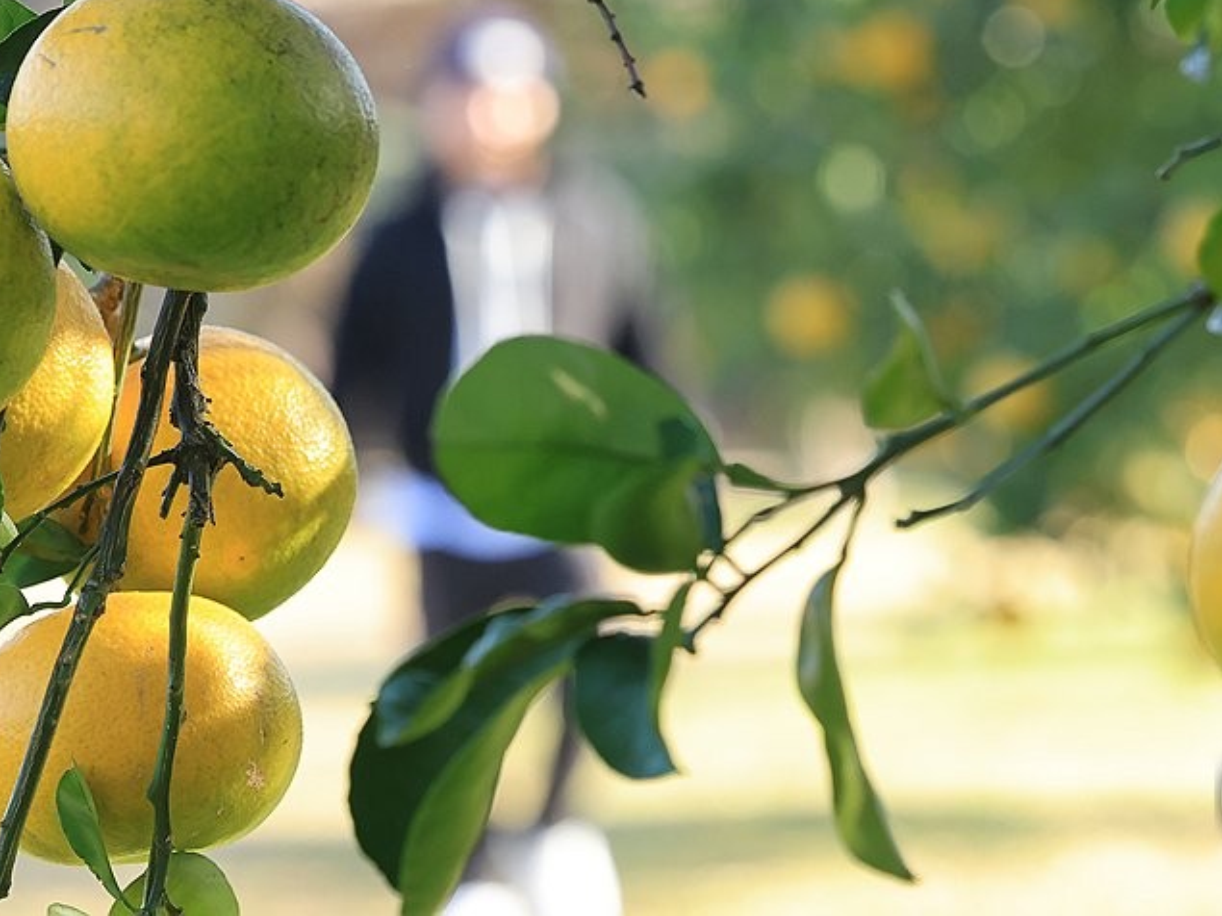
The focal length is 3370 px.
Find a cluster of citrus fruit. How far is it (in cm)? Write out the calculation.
Pixel: (14, 331)
Opposite edges: (43, 35), (147, 851)
Size in the image = sqrt((147 - 43)^2 + (851 - 35)^2) = 823 px
Physical size ≈ 24.9 cm
Depth = focal length * physical size / size in the image = 3370 * 24.9 / 823 = 102.0 cm
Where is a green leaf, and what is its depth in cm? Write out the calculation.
Pixel: (841, 736)
Opposite edges: (811, 585), (878, 870)
Size in the image = sqrt((878 - 811)^2 + (870 - 585)^2) = 293 px
Physical size ≈ 8.2 cm
Depth = focal length * physical size / size in the image = 3370 * 8.2 / 293 = 94.3 cm
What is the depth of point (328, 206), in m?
1.043
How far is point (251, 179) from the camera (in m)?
1.013
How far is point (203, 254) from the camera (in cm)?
101.9
